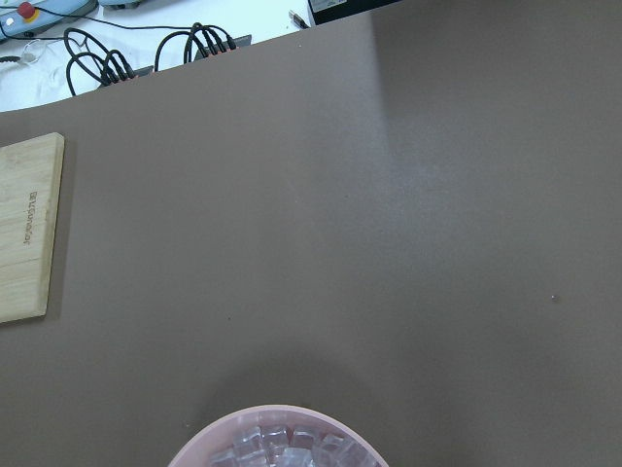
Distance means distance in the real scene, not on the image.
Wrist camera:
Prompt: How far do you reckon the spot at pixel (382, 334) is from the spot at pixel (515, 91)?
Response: ~28.0 cm

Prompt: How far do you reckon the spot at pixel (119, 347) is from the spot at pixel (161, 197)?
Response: ~17.3 cm

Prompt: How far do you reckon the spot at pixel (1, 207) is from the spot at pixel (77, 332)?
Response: ~20.6 cm

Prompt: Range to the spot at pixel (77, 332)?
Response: Looks like 49.8 cm.

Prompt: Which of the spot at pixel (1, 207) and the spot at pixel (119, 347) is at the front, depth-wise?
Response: It looks like the spot at pixel (119, 347) is nearer.

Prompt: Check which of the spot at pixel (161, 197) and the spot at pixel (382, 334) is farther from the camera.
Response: Probably the spot at pixel (161, 197).

